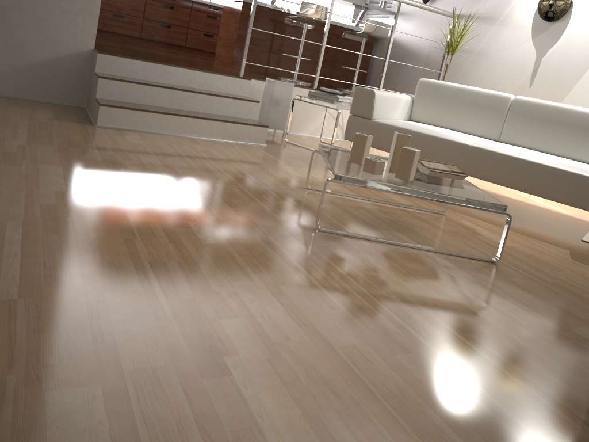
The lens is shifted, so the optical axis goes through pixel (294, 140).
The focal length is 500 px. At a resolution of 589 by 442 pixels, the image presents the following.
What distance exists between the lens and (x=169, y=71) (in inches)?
152

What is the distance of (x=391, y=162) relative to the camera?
7.44 feet

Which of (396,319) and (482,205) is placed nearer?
(396,319)

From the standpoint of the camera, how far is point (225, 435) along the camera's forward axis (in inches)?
34.0

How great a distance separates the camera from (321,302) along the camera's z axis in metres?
1.43

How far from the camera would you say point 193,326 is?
1178 mm

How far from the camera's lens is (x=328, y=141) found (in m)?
4.70

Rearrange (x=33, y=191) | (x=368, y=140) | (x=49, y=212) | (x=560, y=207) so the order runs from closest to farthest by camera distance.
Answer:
(x=49, y=212) < (x=33, y=191) < (x=368, y=140) < (x=560, y=207)

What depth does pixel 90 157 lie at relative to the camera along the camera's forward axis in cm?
245

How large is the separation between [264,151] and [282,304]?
222cm

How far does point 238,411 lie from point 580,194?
2.43m

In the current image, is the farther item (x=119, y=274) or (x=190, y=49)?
(x=190, y=49)

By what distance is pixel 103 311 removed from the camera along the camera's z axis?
3.82 ft

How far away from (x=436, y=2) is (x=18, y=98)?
4298 millimetres

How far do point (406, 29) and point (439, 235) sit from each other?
13.7 feet

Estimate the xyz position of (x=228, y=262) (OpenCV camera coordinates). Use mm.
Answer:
(-207, 380, 1572)

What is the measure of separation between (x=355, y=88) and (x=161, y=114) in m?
1.35

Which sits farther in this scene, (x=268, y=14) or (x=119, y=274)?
(x=268, y=14)

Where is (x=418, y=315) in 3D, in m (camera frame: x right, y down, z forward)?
(0.36, 0.51, 1.48)

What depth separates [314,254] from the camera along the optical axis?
1.78 m

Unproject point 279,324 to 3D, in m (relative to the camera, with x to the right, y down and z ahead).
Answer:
(-0.04, 0.46, 1.26)

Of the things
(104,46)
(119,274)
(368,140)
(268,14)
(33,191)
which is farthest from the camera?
(268,14)

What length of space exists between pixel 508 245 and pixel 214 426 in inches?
76.2
